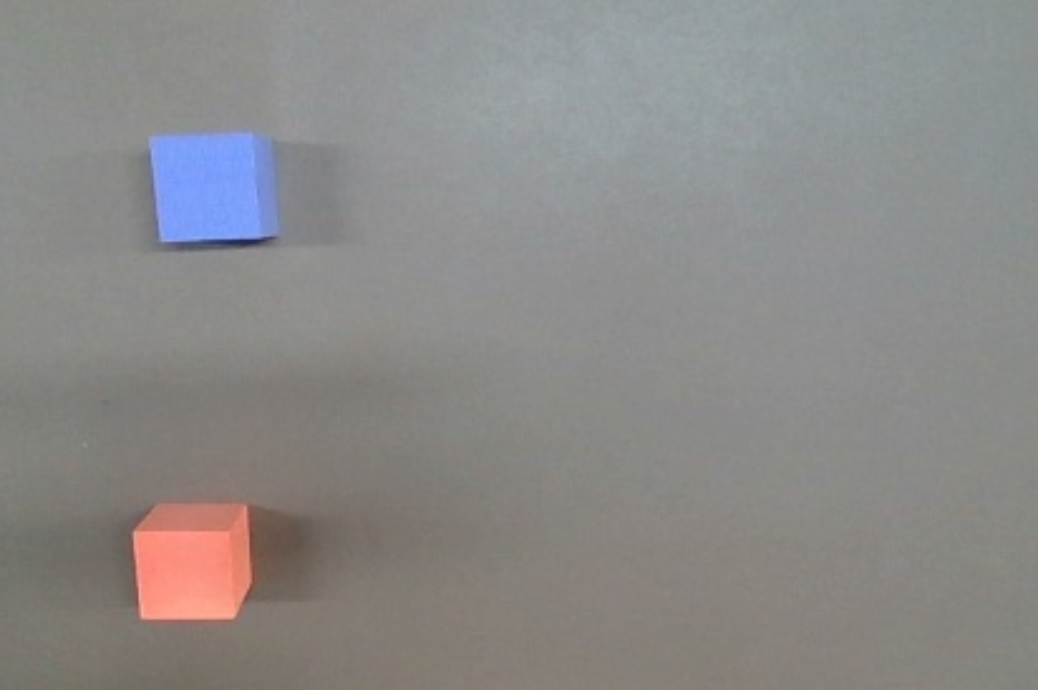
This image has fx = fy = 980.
A grasp on the orange block near (x=195, y=560) requires a jaw opening of about 7.2 cm.
The estimated depth of the orange block near (x=195, y=560) from the camera is 62.3 cm.
For the blue block near (x=210, y=180), the width is 7.0 cm.
Straight-line distance, the blue block near (x=210, y=180) to the orange block near (x=195, y=560): 23.6 cm.
